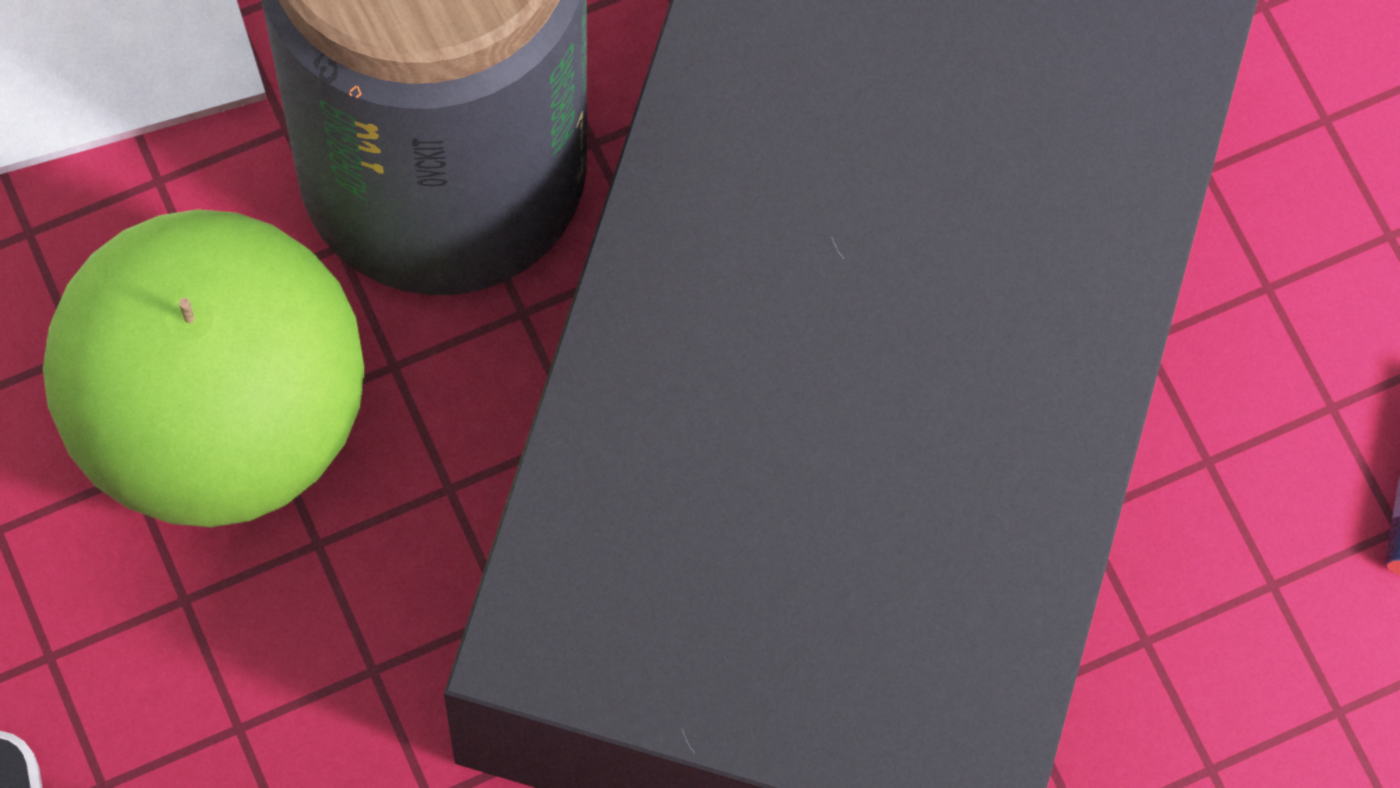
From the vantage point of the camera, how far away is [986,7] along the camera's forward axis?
86.5 cm

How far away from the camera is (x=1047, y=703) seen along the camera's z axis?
0.810m

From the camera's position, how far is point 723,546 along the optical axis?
0.819 meters

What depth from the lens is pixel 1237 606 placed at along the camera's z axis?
0.892 m

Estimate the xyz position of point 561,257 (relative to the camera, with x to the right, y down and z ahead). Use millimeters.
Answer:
(-35, -35, 917)

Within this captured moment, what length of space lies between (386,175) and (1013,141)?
148mm

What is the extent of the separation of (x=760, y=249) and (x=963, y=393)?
5.8 centimetres

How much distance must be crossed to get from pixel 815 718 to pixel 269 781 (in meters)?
0.146

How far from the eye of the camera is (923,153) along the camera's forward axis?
2.796 ft

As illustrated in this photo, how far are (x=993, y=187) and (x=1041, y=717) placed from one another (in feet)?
0.420

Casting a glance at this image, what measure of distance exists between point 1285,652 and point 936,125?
0.158 metres

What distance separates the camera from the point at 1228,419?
90.7 cm

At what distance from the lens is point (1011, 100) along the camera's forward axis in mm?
857

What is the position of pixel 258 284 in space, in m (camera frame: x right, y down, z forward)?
(-0.103, -0.025, 0.841)

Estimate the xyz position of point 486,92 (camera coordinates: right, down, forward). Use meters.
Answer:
(-0.047, -0.066, 0.797)

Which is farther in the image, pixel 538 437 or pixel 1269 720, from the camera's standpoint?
pixel 1269 720

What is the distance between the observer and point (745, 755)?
80.4 cm

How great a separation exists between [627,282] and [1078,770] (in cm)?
16.4

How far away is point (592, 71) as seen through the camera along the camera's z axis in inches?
36.75
